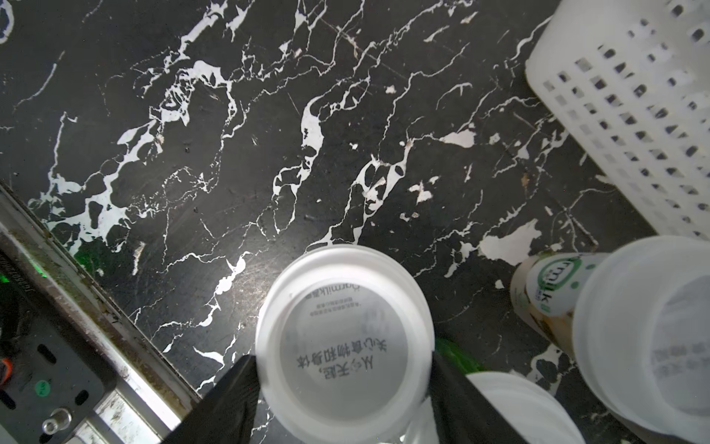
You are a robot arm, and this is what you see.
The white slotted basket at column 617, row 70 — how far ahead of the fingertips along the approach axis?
It's 0.065m.

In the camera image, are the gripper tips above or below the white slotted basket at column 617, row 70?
In the camera image, the gripper tips are below the white slotted basket at column 617, row 70.

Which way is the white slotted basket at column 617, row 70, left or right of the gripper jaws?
Right!

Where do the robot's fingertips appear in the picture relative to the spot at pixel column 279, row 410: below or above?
The robot's fingertips appear above the spot at pixel column 279, row 410 in the picture.

